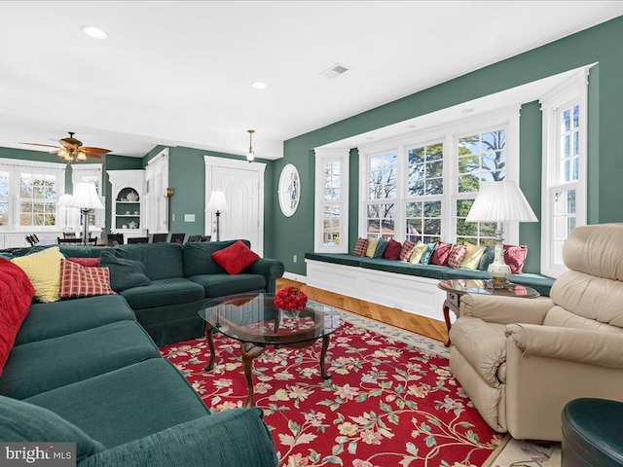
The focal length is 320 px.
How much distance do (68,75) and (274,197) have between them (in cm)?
392

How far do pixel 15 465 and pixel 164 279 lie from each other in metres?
3.12

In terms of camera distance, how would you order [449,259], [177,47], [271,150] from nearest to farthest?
[177,47], [449,259], [271,150]

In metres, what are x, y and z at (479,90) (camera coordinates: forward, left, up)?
(3.44, -1.78, 1.51)

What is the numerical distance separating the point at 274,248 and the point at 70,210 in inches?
200

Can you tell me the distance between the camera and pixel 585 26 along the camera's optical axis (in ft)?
8.76

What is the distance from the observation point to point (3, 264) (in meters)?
2.12

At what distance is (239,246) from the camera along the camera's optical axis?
3898 millimetres

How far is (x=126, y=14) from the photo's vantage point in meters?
2.59

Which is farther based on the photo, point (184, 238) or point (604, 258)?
point (184, 238)

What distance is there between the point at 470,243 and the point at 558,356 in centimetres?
271

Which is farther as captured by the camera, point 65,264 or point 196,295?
point 196,295

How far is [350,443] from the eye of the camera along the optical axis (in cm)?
163

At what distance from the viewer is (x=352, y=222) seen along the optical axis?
18.4 ft

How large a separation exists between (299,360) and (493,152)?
10.9 ft

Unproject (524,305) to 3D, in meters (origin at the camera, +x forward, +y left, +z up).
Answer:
(2.16, -1.41, -0.48)

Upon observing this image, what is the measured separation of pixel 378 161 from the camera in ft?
17.4

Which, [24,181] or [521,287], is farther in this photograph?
[24,181]

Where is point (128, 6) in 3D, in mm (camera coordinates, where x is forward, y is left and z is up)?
(2494, 1401, 1745)

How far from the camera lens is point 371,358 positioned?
2639 mm

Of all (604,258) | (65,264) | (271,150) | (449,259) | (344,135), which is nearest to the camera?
(604,258)

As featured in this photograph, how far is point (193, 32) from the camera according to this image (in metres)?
2.83

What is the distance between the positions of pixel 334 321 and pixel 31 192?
328 inches
